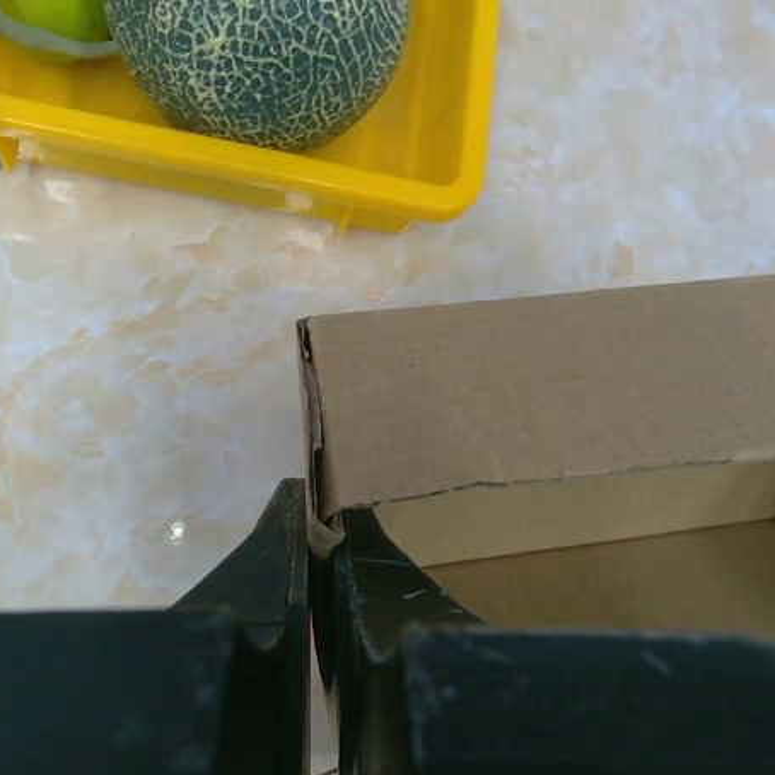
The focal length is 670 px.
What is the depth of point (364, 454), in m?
0.104
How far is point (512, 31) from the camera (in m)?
0.358
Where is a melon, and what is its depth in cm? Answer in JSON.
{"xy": [280, 75], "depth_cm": 23.0}
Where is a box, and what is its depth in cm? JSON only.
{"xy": [622, 460], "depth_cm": 10.2}
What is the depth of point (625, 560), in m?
0.189
